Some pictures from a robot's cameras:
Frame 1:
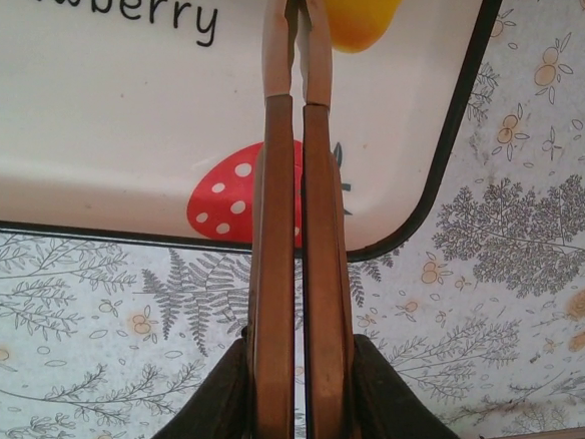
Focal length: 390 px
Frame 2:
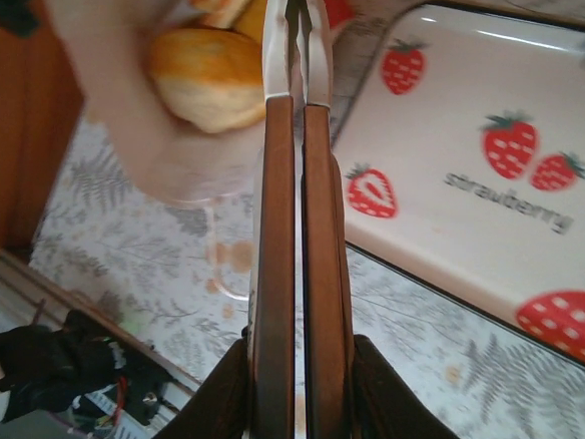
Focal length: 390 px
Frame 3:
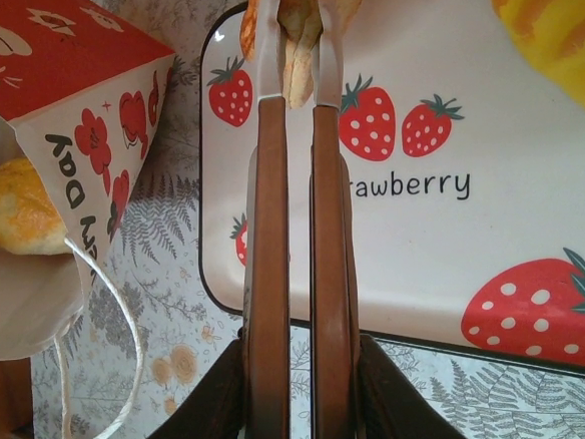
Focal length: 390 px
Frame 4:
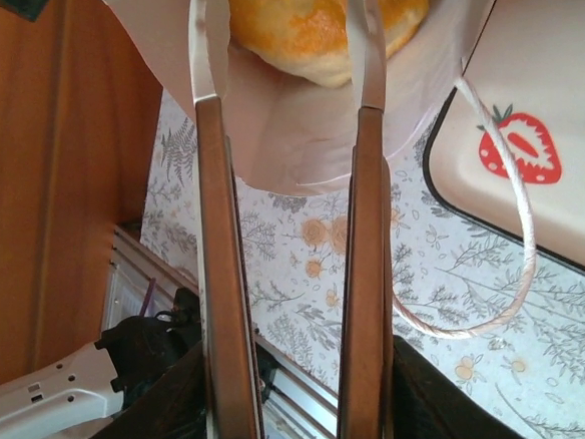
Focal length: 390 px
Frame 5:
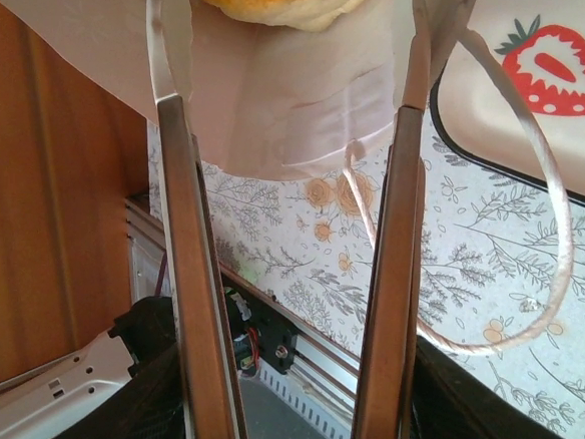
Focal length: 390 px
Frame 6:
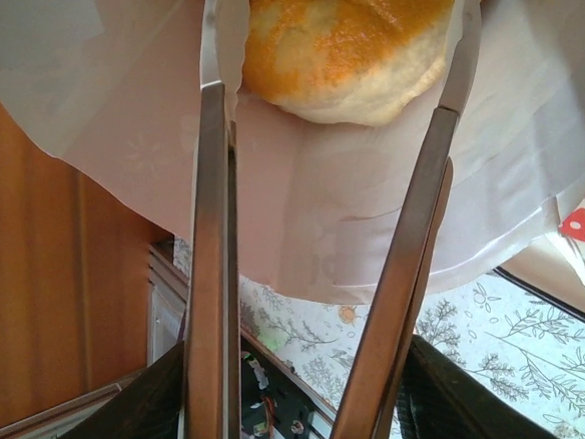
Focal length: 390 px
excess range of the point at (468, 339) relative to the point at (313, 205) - 7.3 cm.
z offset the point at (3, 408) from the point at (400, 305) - 53.5 cm.
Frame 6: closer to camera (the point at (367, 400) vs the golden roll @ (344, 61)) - The point at (367, 400).
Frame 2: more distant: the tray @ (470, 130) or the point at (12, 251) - The point at (12, 251).
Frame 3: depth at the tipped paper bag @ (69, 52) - 27.3 cm.
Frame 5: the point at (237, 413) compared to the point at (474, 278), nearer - The point at (237, 413).
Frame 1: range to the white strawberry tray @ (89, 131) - 17.8 cm.
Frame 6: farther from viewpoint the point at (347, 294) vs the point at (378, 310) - The point at (347, 294).
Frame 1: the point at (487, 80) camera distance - 20.9 cm.
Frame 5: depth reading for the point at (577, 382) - 25.3 cm.
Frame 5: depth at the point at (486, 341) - 29.0 cm.
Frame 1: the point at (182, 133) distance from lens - 18.6 cm.
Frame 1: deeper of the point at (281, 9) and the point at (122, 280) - The point at (122, 280).
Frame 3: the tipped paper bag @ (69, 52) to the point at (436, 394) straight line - 34.4 cm.
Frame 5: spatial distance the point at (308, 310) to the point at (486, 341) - 18.4 cm.
